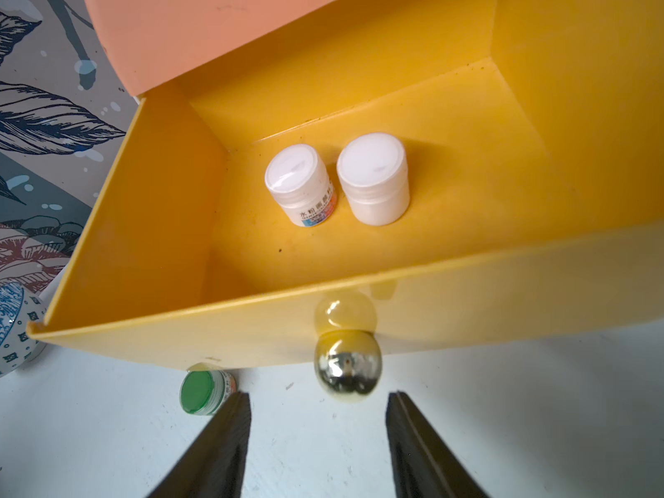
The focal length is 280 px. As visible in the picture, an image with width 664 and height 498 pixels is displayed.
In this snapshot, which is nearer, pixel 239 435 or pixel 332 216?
pixel 239 435

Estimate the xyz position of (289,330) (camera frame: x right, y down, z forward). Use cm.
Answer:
(-1.4, 2.5, 9.1)

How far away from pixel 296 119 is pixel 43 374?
42.6 centimetres

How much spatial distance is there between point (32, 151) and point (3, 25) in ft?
0.491

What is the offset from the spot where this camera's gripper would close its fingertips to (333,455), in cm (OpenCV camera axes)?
(0.6, 8.8, 10.6)

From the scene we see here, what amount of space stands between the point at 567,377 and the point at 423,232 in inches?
5.30

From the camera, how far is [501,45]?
0.546ft

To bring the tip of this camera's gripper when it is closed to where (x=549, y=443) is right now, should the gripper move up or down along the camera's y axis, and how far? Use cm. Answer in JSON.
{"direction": "down", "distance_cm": 5.7}

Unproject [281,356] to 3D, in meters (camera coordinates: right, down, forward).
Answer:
(-0.022, 0.043, 0.121)

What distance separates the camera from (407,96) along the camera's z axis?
19.0cm

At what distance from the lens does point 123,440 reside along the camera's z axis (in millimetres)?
255

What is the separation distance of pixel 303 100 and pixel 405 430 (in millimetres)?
188

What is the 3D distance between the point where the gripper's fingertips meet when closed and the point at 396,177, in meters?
0.093

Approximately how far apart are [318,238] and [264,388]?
14.7cm

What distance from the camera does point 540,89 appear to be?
0.141 metres

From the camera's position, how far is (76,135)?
0.428 m

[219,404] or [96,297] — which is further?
[219,404]

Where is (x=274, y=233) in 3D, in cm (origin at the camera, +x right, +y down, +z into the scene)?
(-3.7, -1.0, 17.7)

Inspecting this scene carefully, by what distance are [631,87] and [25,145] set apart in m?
0.635

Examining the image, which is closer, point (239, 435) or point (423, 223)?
point (239, 435)

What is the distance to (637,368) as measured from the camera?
6.99 inches

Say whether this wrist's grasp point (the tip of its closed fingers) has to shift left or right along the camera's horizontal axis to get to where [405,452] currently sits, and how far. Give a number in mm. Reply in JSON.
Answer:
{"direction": "right", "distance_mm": 25}

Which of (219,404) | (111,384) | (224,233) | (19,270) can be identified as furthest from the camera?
(19,270)

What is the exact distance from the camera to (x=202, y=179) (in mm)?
192

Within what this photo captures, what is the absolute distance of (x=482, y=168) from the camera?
0.153 metres

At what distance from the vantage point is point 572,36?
0.379 feet

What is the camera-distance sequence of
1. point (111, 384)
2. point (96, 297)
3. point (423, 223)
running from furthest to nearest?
point (111, 384) > point (423, 223) > point (96, 297)
